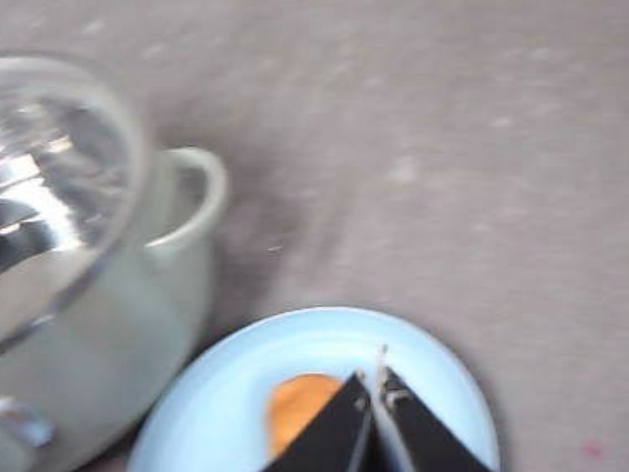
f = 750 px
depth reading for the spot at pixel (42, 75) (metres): 0.479
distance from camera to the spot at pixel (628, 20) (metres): 0.621
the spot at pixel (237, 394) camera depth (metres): 0.467
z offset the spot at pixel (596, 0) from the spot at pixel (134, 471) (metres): 0.214
